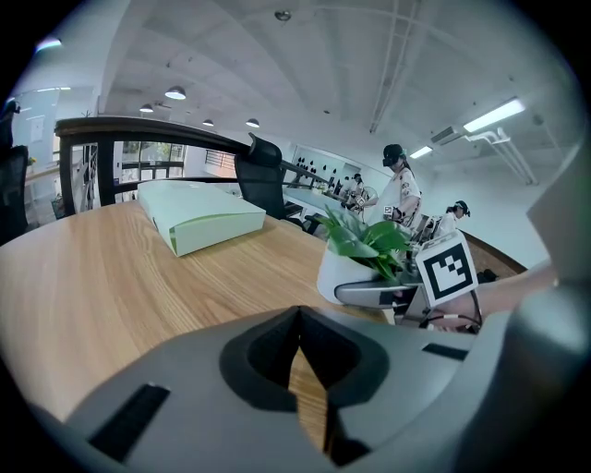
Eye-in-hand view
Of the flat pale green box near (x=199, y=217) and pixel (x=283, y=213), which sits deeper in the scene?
Pixel (x=283, y=213).

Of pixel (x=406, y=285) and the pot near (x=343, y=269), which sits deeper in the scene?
The pot near (x=343, y=269).

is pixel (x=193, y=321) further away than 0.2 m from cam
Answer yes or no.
No.

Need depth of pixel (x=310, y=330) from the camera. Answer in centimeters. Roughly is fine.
8 cm.

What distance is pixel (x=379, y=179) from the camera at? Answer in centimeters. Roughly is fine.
432 cm.

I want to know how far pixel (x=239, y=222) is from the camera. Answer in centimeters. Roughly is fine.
30 cm.

